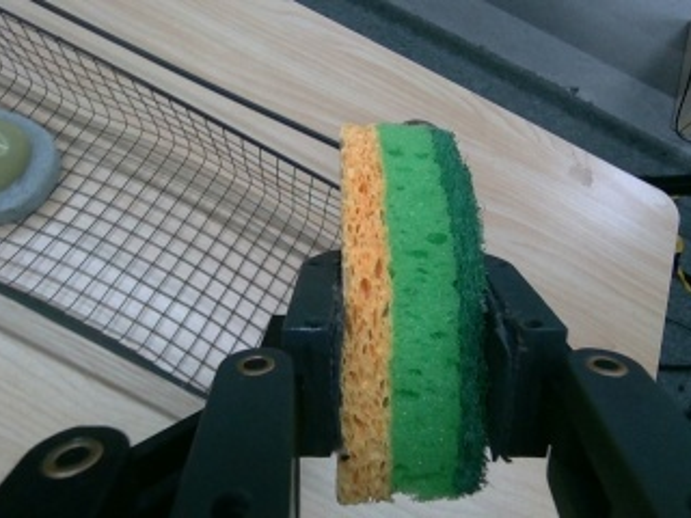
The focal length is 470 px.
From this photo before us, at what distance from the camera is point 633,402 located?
61 millimetres

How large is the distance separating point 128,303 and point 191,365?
59 millimetres

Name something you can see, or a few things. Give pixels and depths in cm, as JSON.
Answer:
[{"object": "basket", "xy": [178, 216], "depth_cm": 34.2}]

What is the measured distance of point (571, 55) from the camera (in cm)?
140.8

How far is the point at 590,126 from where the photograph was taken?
1.302 meters

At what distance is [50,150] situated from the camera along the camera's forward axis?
32.7cm

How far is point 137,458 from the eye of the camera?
0.203 feet

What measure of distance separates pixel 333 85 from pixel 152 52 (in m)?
0.154

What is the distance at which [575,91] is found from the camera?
53.13 inches

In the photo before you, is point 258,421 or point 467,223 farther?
point 467,223

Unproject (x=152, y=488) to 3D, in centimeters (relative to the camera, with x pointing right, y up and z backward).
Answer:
(-2.5, -3.0, -6.3)

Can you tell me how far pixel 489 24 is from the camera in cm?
139.4

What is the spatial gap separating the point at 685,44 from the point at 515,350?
1989 millimetres

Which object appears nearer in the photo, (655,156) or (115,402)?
(115,402)

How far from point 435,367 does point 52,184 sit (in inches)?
13.38

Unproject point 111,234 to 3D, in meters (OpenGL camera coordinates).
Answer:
(-0.162, 0.017, -0.330)

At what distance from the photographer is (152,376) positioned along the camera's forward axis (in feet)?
0.983

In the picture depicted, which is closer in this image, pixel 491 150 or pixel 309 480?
pixel 309 480
